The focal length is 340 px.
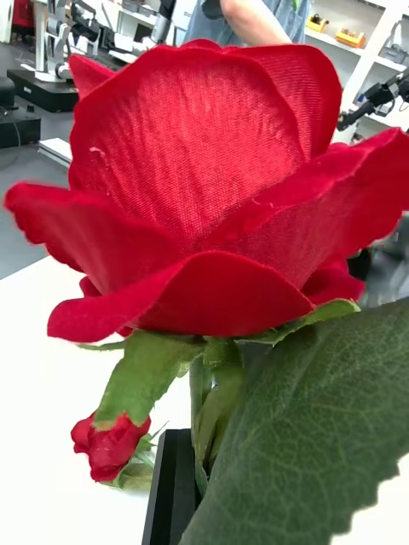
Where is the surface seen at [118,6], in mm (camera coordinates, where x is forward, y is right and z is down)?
(5259, -1333, -4250)

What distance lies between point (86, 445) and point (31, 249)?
1570 millimetres

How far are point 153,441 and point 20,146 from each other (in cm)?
268.2

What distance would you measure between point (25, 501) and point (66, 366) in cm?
15.3

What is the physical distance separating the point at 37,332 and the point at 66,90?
359.6cm

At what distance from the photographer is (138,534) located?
321 mm

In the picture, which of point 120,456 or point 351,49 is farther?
point 351,49

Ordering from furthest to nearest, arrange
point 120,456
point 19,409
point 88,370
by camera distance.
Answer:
point 88,370
point 19,409
point 120,456

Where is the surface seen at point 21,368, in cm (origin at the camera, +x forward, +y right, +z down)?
(41.2, -22.5, 11.9)

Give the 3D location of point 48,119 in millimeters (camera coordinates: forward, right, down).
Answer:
(3099, -1437, -1436)

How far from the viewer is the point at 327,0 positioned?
424.0cm

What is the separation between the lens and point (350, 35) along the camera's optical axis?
4.301 meters

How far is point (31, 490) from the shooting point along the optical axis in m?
0.321

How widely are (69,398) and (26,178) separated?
85.12 inches

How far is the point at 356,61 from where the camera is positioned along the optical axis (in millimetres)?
4404

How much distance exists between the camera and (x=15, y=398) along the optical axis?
383mm

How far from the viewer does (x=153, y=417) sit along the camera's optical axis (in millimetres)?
415

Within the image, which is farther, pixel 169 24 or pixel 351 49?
pixel 351 49

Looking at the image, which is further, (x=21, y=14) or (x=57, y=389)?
(x=21, y=14)

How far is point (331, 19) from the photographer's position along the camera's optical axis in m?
4.306

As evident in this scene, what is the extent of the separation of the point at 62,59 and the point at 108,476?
4.082 m

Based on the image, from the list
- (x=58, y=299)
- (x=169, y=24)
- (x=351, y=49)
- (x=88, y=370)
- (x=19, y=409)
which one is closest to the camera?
(x=19, y=409)

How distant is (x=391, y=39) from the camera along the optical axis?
4149mm
